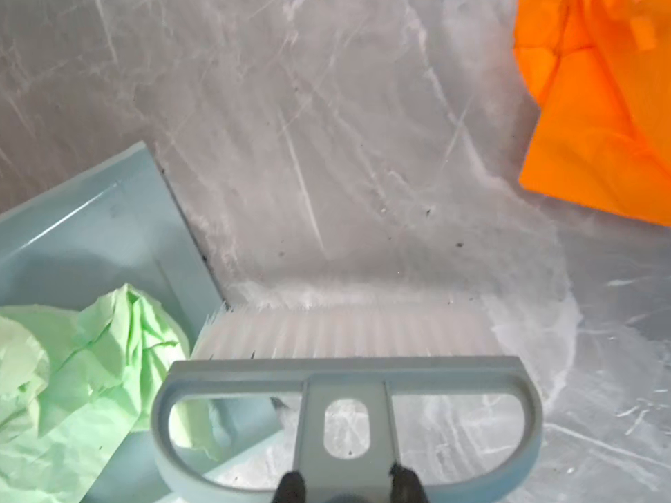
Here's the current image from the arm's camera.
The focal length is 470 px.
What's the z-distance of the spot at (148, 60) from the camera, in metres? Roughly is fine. ~0.21 m
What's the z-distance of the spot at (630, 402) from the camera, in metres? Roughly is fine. ~0.20 m
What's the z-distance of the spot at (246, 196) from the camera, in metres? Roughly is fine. ~0.21 m
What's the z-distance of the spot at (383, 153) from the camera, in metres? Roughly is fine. ~0.21 m
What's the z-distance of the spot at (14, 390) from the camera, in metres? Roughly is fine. ~0.17 m
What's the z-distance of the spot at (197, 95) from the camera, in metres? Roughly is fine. ~0.21 m
